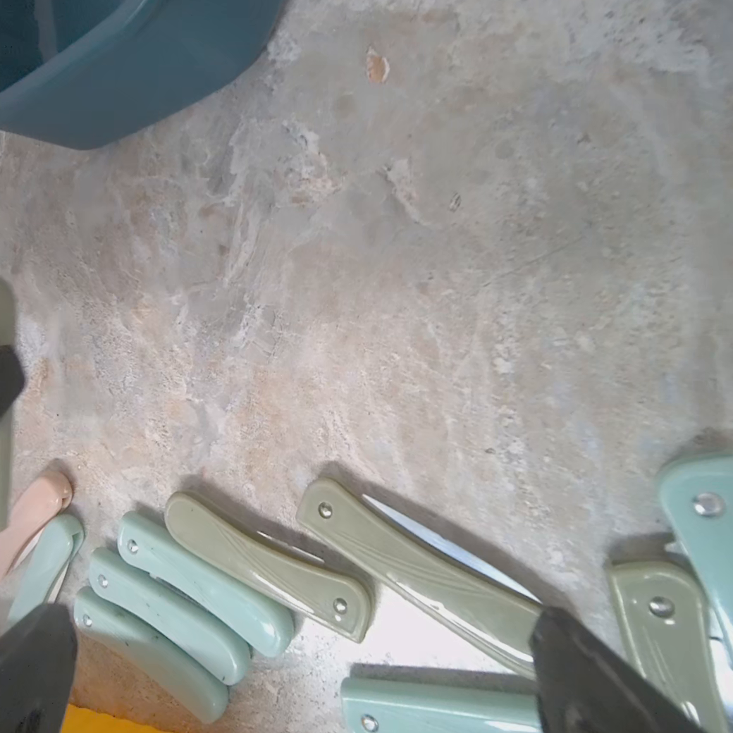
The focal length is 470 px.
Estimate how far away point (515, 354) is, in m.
0.15
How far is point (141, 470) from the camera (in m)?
0.24
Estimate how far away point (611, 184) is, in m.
0.14
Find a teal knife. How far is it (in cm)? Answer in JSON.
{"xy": [258, 619], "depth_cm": 19.9}
